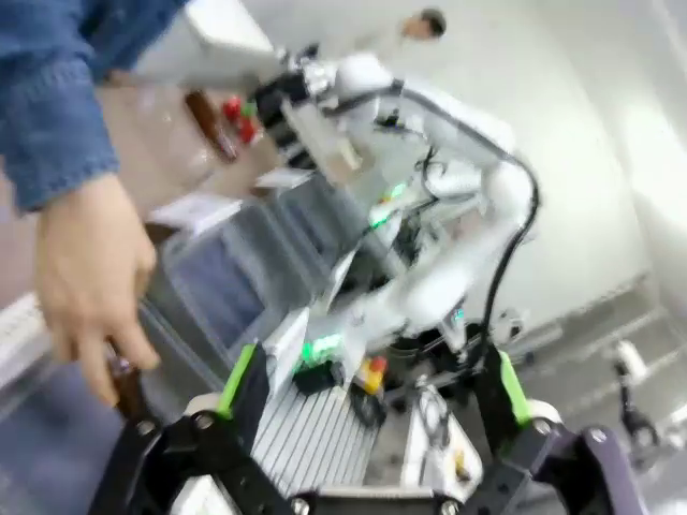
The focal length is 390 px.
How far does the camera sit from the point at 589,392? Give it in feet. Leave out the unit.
9
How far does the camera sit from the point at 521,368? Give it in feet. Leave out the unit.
11
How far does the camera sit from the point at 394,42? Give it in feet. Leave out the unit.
9
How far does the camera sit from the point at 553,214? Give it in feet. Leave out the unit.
10
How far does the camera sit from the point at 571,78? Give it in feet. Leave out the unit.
8
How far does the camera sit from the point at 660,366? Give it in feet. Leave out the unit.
8
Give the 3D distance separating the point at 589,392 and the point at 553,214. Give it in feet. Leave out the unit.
5
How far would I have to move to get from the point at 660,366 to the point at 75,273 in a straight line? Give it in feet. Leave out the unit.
12
